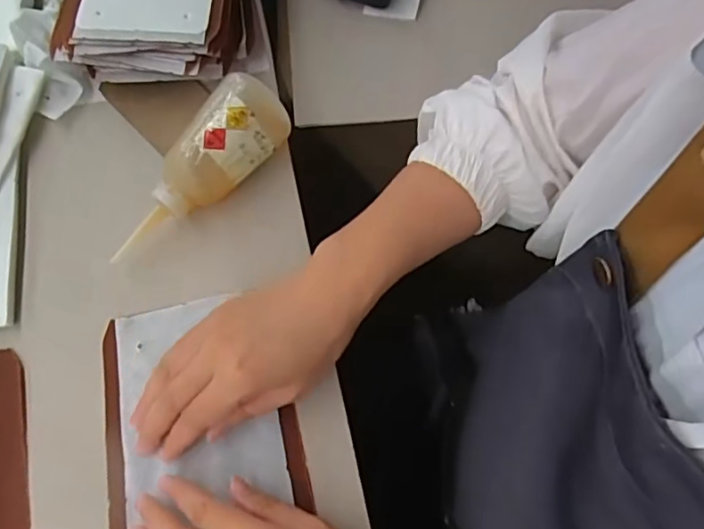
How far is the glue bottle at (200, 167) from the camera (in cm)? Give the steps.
Opposite edges: (259, 80), (113, 262)
Real size: about 17.9 cm
Size in pixels = sqrt((259 - 113)^2 + (262 - 80)^2) = 233 px
Focal length: about 590 px
Distance = focal length * real size / size in pixels = 590 * 17.9 / 233 = 45.3 cm
